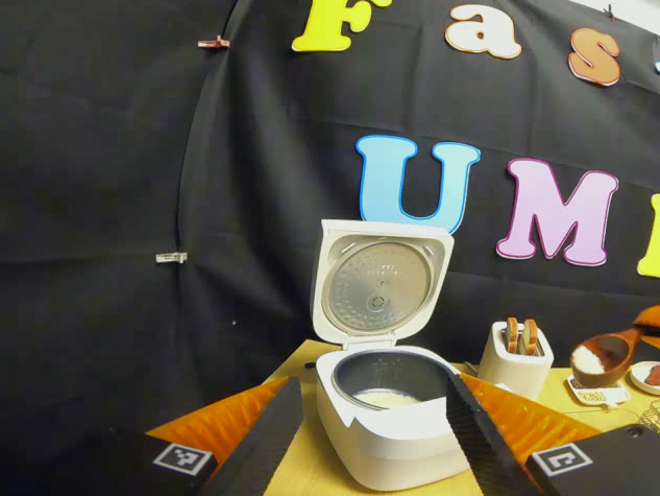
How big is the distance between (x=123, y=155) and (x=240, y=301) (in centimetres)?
56.1

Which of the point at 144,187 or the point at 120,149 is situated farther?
the point at 144,187

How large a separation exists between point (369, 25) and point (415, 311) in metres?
0.873

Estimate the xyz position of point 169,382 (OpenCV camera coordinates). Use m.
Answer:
(-0.507, 0.475, 0.875)

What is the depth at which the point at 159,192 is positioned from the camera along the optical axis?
2.643 feet

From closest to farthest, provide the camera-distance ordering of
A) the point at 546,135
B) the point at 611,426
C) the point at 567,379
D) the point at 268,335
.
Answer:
the point at 611,426, the point at 567,379, the point at 546,135, the point at 268,335

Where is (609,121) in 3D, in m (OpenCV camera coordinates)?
(0.809, -0.411, 0.652)

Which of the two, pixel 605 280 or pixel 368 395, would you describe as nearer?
pixel 368 395

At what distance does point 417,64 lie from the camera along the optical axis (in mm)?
752

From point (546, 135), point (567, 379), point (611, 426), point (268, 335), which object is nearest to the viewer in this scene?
point (611, 426)

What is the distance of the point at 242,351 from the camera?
1.002 meters

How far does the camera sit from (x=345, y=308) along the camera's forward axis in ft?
1.819

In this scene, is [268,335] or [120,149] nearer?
[120,149]

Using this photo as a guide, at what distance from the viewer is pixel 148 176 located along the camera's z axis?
761 millimetres

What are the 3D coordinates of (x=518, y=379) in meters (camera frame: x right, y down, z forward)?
(0.358, 0.303, 0.533)

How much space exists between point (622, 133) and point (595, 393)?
0.829 m

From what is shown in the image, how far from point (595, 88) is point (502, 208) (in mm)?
551

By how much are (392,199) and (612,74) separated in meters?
0.873

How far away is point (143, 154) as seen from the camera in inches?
28.62

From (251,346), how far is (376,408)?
26.32 inches

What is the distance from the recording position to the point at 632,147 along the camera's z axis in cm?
63.2

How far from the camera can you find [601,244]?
0.703m

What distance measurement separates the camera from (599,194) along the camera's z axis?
68.9 cm
